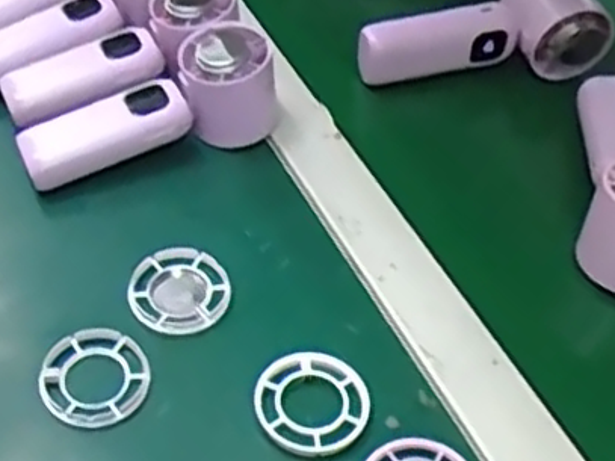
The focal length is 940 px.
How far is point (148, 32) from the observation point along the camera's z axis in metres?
0.585

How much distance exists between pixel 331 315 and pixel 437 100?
221 millimetres

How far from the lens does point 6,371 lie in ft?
1.538

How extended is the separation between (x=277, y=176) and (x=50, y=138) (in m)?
0.134

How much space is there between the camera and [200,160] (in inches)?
22.07

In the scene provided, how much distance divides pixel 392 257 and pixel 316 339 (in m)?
0.073

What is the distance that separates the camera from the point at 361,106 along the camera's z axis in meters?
0.635

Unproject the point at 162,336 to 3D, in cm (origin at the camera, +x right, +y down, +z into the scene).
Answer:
(-7.4, 5.4, 47.4)

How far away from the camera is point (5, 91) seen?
569mm

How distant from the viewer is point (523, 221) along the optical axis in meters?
0.683

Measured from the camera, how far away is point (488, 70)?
24.70 inches

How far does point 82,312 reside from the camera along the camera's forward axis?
1.542 ft

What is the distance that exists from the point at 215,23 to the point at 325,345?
0.688 ft

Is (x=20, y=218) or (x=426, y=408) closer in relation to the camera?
(x=426, y=408)

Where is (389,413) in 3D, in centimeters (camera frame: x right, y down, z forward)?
(3.8, 8.6, 44.9)

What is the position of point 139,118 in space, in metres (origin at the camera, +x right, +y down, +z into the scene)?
(-0.098, -0.065, 0.540)

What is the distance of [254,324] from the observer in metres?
0.478

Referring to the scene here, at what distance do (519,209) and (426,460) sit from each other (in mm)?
294

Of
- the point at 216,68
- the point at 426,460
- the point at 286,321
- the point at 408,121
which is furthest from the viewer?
the point at 408,121

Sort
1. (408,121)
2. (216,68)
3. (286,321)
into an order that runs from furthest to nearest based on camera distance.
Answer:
(408,121) > (216,68) > (286,321)

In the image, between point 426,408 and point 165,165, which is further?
point 165,165

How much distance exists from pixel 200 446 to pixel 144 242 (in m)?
0.122

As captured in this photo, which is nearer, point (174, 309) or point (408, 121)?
point (174, 309)
